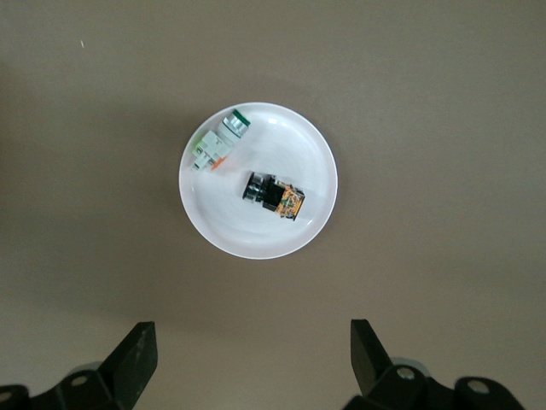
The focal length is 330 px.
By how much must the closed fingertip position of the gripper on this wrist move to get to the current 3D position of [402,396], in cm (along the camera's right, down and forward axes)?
(4.7, -0.6, -7.1)

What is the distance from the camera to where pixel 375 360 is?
0.114 metres

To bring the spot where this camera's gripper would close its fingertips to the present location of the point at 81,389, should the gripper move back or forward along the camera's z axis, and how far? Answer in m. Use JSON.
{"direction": "back", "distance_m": 0.065}

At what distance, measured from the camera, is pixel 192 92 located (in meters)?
0.377

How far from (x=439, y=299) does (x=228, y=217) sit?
295 mm

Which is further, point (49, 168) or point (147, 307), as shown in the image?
point (147, 307)

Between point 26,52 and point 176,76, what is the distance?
0.568 feet

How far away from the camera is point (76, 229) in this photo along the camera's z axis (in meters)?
0.424

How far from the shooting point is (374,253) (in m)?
0.417

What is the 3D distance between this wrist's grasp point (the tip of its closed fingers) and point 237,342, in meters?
0.324

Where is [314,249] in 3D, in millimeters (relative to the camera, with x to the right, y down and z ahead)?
(50, 55, 419)

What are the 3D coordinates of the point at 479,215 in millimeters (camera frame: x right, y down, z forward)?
(249, 11, 400)

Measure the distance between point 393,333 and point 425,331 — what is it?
0.138 feet

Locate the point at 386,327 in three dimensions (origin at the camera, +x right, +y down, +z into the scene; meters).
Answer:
(0.150, 0.163, 0.443)

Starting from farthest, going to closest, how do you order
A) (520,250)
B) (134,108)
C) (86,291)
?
(86,291) → (520,250) → (134,108)

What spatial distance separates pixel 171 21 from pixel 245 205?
0.723 ft

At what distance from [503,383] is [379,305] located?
21.8cm

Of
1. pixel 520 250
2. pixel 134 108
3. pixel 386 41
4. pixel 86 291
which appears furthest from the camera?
pixel 86 291

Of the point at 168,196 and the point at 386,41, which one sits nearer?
the point at 386,41

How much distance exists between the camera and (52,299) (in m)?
0.451

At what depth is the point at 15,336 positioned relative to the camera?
18.42 inches

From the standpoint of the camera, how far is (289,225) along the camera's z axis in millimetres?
406

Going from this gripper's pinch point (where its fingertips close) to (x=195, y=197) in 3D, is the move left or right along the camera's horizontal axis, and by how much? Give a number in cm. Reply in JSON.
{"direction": "left", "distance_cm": 8.5}

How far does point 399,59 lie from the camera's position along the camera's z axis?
0.360 m

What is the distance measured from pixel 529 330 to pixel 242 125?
458mm

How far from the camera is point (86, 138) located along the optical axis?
394 millimetres
